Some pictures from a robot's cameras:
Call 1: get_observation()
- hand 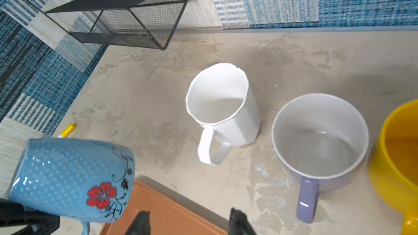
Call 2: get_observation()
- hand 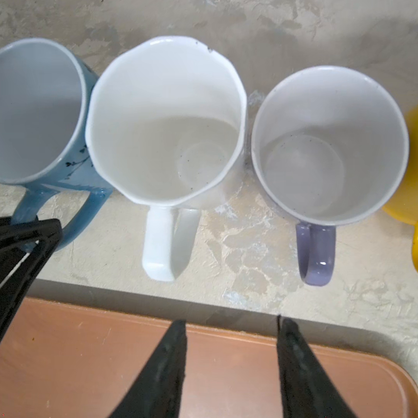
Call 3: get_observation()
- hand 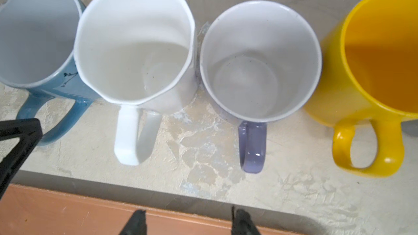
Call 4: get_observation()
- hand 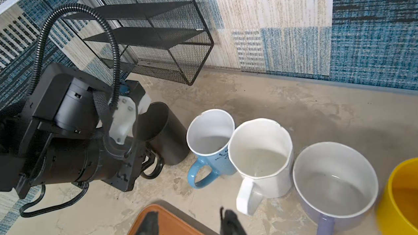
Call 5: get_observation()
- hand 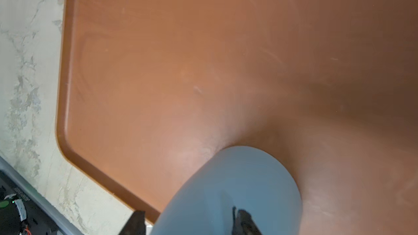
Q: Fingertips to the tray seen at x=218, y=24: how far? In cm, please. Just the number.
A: 14.2
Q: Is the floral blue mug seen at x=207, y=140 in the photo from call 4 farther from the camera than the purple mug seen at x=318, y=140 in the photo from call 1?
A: yes
